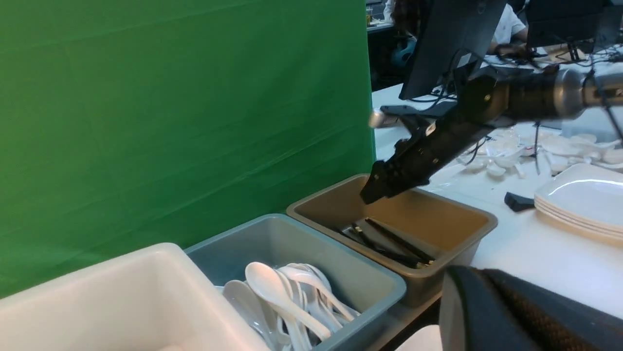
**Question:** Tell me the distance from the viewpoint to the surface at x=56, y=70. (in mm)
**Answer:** About 511 millimetres from the camera.

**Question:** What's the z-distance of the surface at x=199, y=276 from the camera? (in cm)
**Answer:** Approximately 52.7 centimetres.

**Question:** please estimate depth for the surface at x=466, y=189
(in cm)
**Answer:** Looks like 104.6 centimetres.

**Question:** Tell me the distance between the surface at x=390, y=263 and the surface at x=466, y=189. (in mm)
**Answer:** About 497 millimetres apart.

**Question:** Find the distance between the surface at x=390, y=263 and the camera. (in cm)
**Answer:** It's 62.9 centimetres away.

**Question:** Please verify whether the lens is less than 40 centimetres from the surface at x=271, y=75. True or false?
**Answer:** False

